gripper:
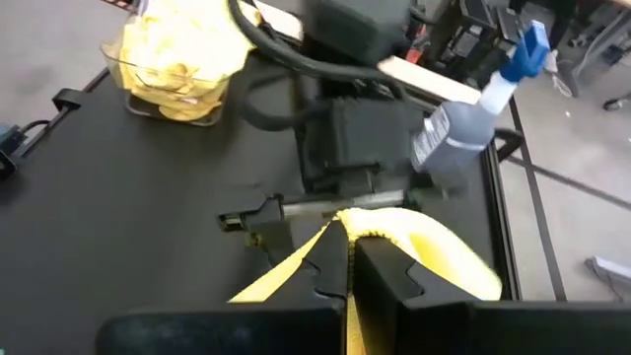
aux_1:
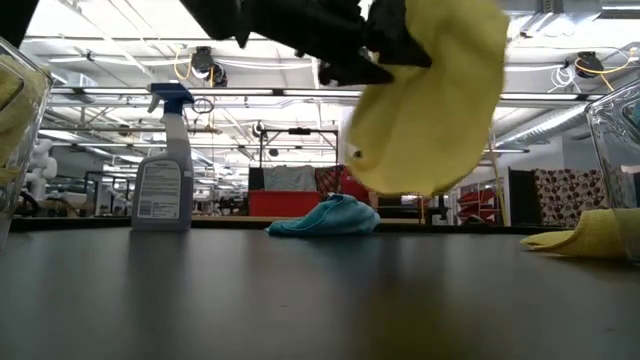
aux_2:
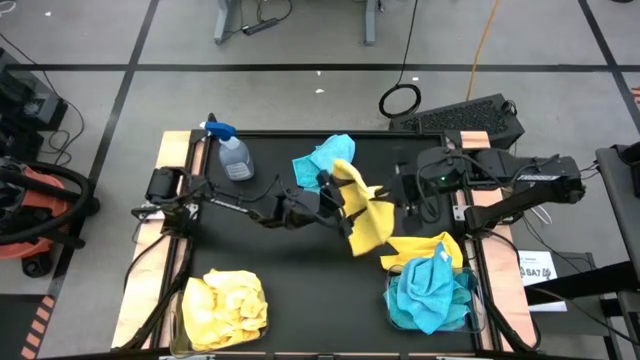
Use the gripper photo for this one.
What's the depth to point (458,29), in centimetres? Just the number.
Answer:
204.3
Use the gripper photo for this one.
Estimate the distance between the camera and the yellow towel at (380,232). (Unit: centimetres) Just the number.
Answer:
9.3
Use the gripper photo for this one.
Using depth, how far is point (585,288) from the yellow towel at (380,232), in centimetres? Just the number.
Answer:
236.0
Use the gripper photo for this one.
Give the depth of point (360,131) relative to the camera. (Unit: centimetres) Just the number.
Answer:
19.2
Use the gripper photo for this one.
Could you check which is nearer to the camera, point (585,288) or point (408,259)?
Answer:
point (408,259)
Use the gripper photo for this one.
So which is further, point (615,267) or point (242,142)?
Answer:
point (615,267)
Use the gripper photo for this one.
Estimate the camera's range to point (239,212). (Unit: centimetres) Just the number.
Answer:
19.6
